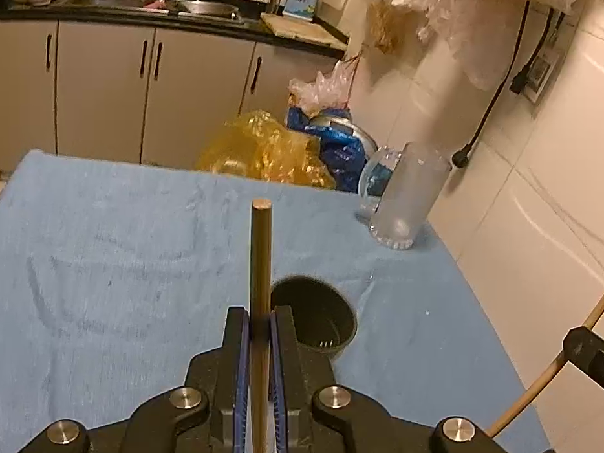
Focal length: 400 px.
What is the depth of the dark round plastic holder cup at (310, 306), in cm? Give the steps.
Actual size ≈ 8.1 cm
Edge pixels: (288, 277), (343, 348)
Size in pixels = √((343 - 288)² + (348 - 277)²) = 90 px
Distance = focal length · actual size / size in pixels = 400 · 8.1 / 90 = 36.0 cm
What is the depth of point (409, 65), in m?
1.003
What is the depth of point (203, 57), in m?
1.370
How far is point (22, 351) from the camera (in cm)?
31.6
